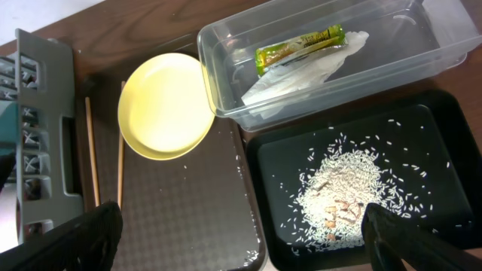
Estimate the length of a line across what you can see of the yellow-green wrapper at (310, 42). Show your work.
Actual span ≈ 13.3 cm
Opposite edges: (256, 63), (343, 30)
Span in the image = √((343 − 256)² + (63 − 30)²) = 93 px
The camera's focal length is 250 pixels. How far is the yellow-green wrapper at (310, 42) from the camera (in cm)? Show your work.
Distance = focal length × actual span / span in the image = 250 × 13.3 / 93 = 35.8 cm
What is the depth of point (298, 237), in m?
0.35
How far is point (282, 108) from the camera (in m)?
0.32
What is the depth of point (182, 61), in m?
0.43
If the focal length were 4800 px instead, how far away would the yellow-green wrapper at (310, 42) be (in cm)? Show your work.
Distance = focal length × actual span / span in the image = 4800 × 13.3 / 93 = 686.5 cm
